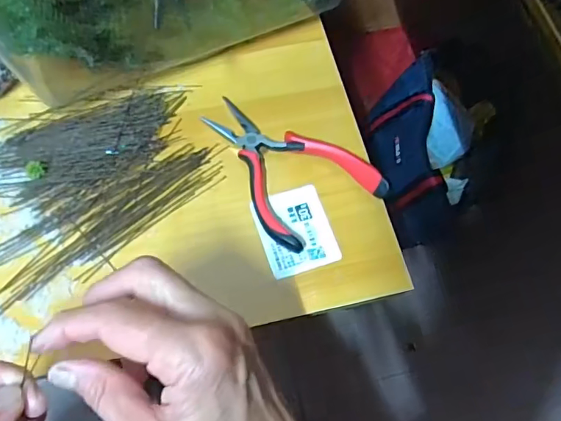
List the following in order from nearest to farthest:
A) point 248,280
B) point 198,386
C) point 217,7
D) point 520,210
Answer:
point 198,386
point 248,280
point 217,7
point 520,210

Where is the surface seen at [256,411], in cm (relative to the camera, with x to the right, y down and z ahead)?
(-1.0, 8.3, 20.1)

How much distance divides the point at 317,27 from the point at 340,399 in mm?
596

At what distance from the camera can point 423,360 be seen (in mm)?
809

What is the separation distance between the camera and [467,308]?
31.35 inches

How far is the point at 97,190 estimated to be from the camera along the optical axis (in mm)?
340

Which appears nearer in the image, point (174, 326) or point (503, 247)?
point (174, 326)

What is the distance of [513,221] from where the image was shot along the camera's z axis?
77.0 cm

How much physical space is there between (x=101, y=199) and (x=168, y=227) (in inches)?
2.03

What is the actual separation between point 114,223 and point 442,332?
0.639 m

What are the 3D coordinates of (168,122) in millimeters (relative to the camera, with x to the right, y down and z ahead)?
(-85, -67, 365)

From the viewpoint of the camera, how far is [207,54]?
0.387m

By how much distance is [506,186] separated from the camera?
0.764 m

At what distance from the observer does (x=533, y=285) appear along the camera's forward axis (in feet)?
2.478

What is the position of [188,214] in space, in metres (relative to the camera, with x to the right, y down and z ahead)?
(-0.065, 0.003, 0.340)

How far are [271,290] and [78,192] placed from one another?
0.153m

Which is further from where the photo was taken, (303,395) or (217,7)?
(303,395)

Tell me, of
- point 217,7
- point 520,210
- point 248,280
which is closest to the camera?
point 248,280

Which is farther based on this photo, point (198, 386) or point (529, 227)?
point (529, 227)

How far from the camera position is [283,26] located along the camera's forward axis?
1.331ft

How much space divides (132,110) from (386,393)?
2.052ft

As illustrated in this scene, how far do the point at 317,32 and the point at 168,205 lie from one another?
19.2 centimetres

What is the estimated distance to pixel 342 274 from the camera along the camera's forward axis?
13.14 inches
